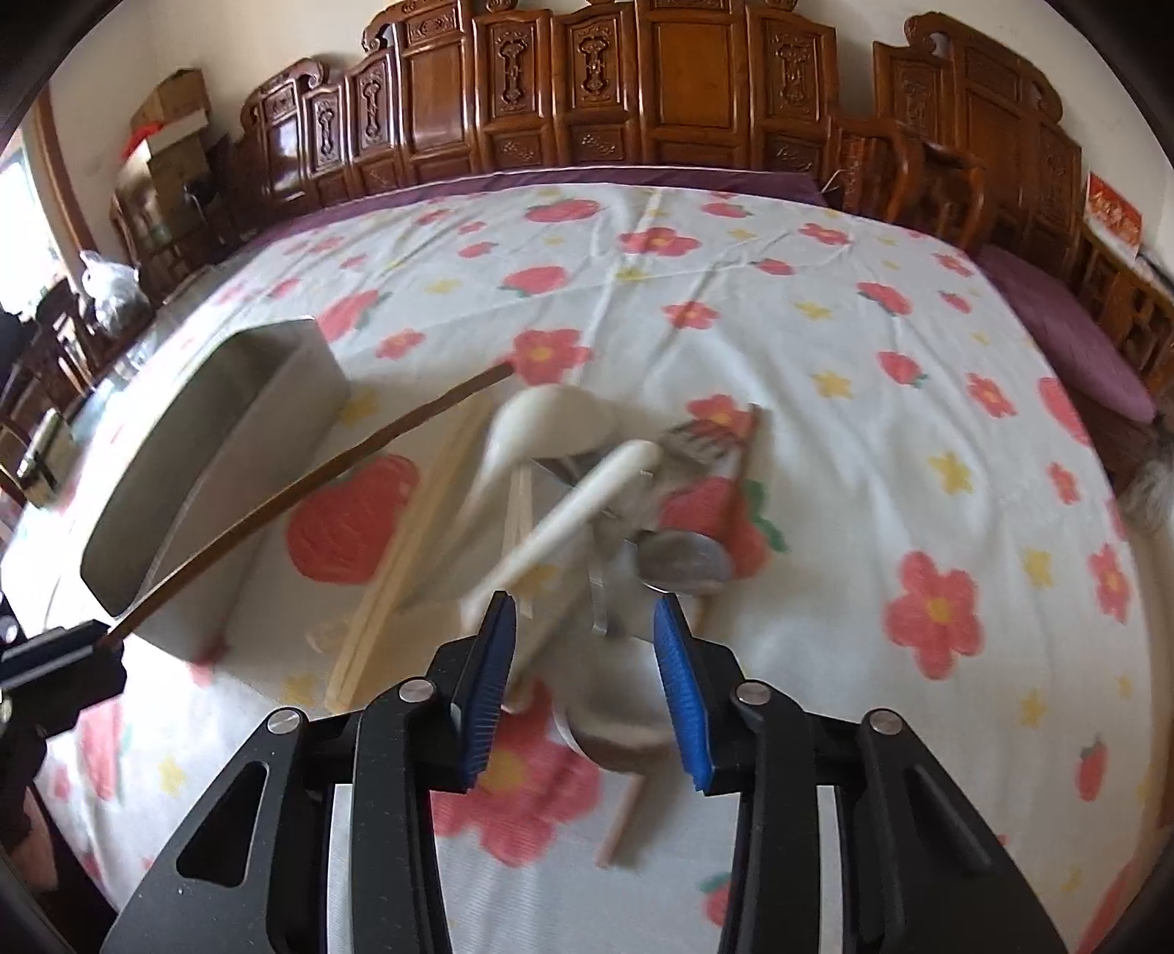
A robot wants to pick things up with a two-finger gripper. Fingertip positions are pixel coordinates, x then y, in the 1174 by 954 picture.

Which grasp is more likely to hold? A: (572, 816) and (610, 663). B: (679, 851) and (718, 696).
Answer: A

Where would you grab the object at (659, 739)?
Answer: [[594, 798], [628, 691]]

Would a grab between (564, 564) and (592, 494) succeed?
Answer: No

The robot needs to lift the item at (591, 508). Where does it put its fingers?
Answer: [[555, 500], [605, 556]]

